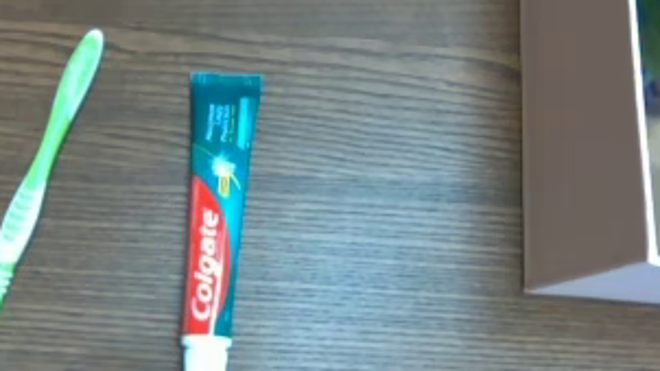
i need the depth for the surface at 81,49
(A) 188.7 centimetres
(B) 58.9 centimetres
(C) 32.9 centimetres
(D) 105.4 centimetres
C
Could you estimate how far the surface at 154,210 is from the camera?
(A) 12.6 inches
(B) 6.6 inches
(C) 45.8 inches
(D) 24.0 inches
A
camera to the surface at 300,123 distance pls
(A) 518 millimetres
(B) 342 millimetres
B
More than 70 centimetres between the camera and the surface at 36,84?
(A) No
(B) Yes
A
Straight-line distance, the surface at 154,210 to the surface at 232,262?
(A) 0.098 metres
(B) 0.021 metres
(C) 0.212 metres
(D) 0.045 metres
D
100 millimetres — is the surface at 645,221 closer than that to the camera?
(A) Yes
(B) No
B
